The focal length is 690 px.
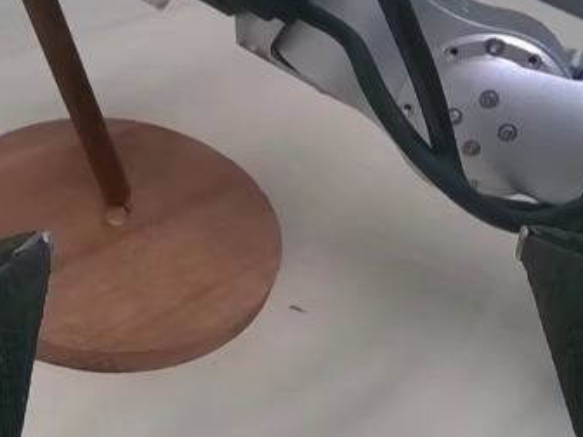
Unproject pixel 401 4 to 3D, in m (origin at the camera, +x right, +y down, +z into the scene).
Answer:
(0.027, -0.053, 0.169)

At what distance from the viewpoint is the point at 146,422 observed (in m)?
0.225

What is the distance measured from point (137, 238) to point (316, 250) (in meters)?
0.083

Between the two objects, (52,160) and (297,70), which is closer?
(297,70)

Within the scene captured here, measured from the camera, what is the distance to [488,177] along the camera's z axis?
0.742 feet

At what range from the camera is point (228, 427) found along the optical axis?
23.3 centimetres

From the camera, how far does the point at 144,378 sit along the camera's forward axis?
23.7 centimetres

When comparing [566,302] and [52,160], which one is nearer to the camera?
[566,302]

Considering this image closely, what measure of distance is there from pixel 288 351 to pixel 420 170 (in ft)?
0.358

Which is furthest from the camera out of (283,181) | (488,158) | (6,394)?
(283,181)

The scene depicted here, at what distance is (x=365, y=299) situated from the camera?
0.297 meters

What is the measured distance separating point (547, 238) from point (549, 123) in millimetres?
124

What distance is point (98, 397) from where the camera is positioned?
0.227 meters

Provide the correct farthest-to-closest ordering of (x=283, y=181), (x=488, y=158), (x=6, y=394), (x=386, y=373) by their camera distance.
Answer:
(x=283, y=181) → (x=386, y=373) → (x=488, y=158) → (x=6, y=394)

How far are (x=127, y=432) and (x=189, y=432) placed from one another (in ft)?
0.067

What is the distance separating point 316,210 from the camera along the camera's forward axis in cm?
33.4

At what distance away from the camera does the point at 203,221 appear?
0.292m

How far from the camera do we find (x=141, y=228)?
0.278 metres

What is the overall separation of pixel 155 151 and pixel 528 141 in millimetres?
170

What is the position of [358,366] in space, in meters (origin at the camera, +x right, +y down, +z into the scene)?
(0.025, 0.057, 0.268)

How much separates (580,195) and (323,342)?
10.9 centimetres

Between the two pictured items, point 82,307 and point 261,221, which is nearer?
point 82,307

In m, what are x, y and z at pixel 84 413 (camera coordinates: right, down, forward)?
(-0.068, 0.064, 0.221)
